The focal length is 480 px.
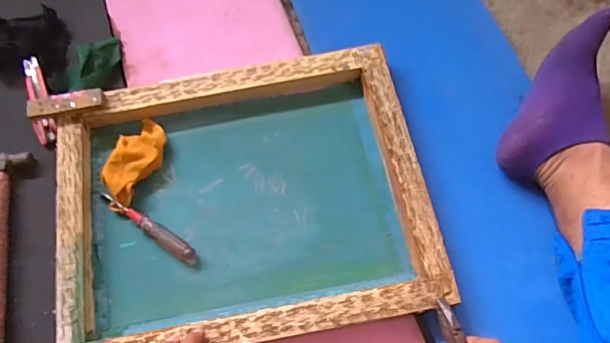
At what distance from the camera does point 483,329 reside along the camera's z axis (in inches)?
23.23

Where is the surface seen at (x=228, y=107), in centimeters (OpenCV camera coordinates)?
(-10.8, -9.0, 67.1)

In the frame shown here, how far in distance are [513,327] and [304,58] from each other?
0.44m

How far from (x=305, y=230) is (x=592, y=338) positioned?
0.33m

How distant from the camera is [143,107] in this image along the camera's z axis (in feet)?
2.13

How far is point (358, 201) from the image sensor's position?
2.114ft

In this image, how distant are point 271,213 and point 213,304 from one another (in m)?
0.14

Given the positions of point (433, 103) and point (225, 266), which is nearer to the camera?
point (225, 266)

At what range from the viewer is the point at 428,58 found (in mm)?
709

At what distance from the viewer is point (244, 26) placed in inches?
29.26

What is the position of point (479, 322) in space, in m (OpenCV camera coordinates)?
(0.210, 0.184, 0.594)

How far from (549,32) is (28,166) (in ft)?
2.55

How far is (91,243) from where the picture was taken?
59.9 cm

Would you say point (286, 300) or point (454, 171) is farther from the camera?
point (454, 171)

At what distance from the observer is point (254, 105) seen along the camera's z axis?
0.68 metres

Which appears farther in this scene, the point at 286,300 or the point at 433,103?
the point at 433,103

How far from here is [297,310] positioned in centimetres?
55.3

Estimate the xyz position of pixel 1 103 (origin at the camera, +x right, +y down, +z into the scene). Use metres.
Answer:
(-0.441, -0.099, 0.665)

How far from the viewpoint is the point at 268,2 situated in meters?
0.75

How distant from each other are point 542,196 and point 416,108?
0.20 metres

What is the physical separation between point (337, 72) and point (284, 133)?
0.371 feet
